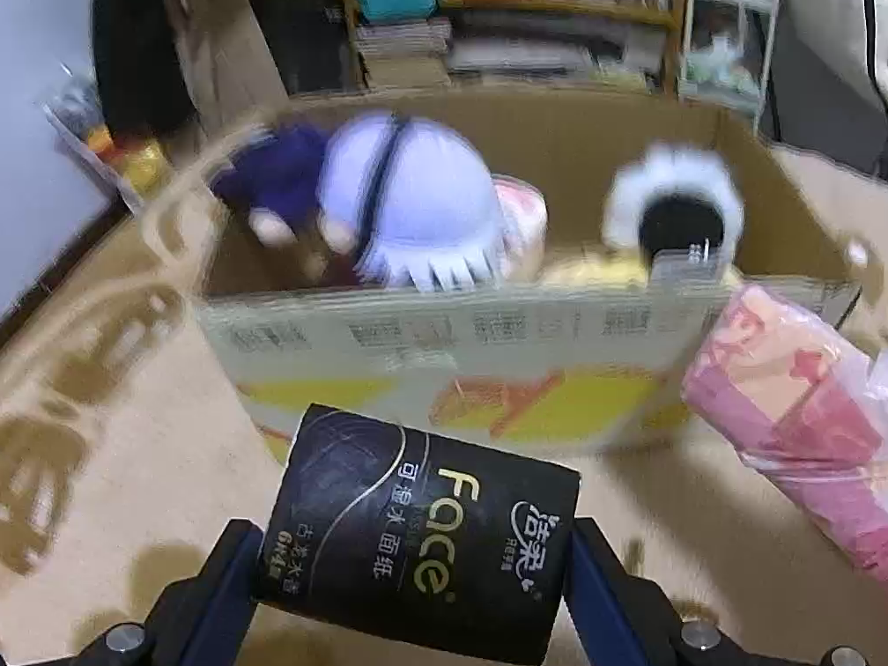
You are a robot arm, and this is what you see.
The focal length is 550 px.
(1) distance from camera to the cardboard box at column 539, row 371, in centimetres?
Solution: I'd say 18.9 centimetres.
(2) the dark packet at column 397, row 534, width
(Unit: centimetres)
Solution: My estimate is 4.4 centimetres.
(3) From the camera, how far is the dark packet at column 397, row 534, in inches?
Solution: Around 4.2 inches.
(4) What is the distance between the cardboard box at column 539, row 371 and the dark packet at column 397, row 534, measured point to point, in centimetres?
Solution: Around 10.1 centimetres.
